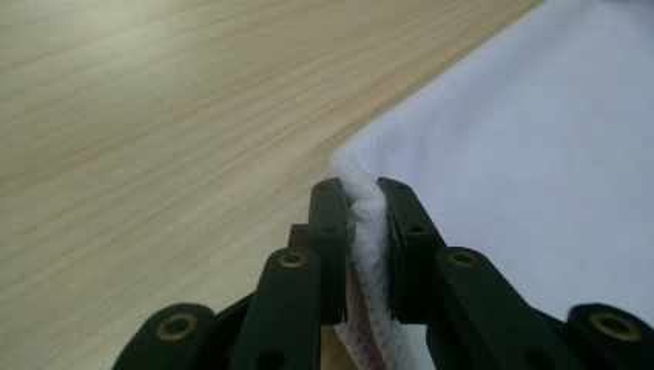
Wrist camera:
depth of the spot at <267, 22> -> Approximately 16.3cm.
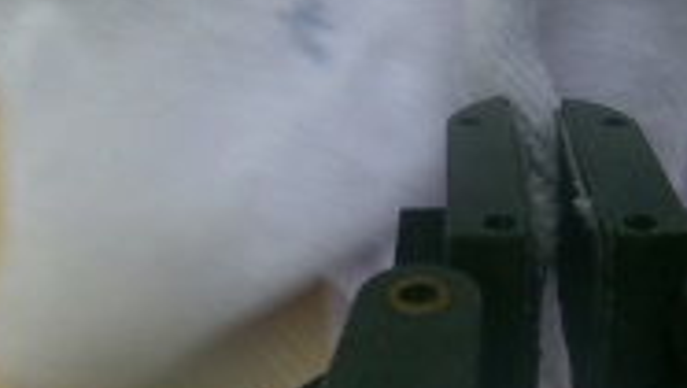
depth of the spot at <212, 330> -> Approximately 16.8cm.
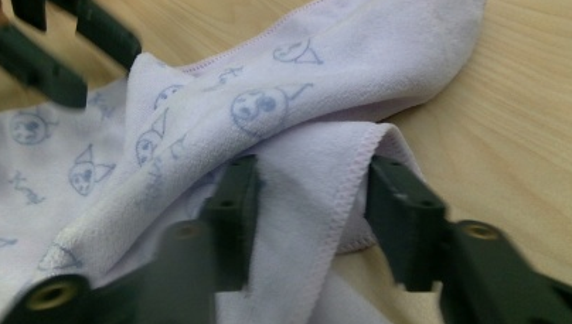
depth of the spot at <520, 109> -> Approximately 14.3cm.
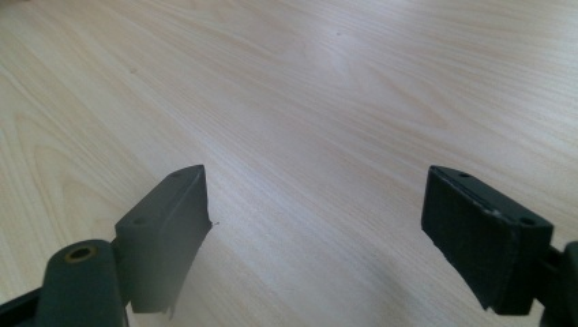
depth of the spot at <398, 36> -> Approximately 22.6cm.
